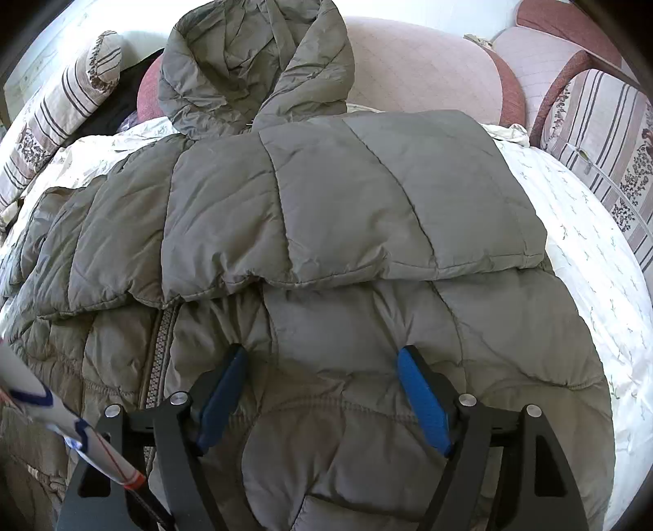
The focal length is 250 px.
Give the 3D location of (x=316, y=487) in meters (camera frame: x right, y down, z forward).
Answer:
(-0.003, 0.076, 0.071)

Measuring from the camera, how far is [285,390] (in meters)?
0.096

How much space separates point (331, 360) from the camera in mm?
103

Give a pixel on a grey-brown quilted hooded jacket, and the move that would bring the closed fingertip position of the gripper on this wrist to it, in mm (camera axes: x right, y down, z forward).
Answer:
(335, 213), offset (5, -70, -11)

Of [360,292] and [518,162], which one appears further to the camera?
[518,162]

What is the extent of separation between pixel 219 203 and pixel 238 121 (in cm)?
21.9

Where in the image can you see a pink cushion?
(425, 70)

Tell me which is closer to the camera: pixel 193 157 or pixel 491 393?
pixel 491 393

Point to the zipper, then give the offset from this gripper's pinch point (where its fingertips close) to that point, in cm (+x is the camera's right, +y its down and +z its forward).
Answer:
(159, 347), offset (-8.5, -0.3, -2.3)

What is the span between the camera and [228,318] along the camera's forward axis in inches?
4.56

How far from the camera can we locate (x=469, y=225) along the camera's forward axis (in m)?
0.120

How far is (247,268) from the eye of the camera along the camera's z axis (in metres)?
0.107

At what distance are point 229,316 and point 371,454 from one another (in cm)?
8.9

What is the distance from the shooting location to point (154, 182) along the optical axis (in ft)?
0.457

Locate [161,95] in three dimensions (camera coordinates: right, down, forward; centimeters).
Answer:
(-23.4, -27.2, 23.0)

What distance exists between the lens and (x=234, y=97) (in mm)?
269

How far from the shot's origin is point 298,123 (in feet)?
0.576

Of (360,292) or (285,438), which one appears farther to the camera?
(360,292)

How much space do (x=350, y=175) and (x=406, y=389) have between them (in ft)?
0.367

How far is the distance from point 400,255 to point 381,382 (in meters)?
0.059
